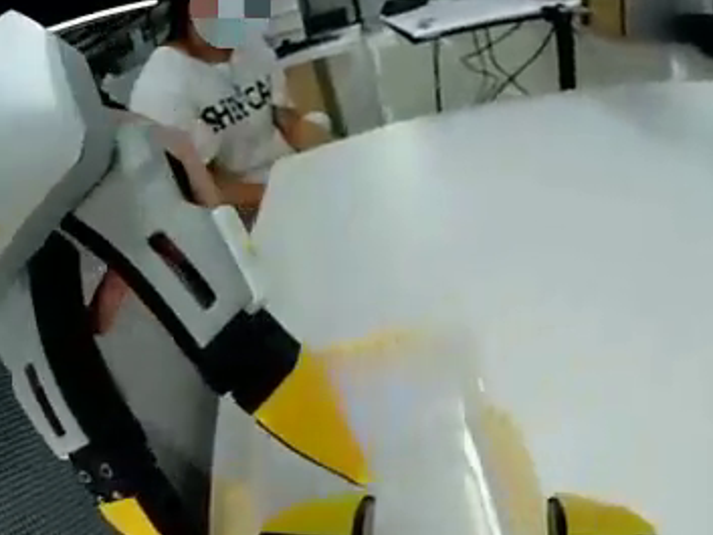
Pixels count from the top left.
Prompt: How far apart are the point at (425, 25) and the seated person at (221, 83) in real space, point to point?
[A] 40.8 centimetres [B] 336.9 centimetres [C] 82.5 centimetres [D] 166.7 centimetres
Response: A

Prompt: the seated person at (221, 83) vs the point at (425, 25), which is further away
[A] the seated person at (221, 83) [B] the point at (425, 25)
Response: A

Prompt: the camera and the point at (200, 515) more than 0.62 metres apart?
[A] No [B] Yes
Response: A

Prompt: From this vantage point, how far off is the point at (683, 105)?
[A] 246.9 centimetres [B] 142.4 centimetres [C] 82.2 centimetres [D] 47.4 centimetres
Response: D

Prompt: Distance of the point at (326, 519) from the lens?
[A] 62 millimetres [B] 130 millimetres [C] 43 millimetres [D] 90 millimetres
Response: D

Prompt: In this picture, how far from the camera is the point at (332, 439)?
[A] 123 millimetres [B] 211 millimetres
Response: A

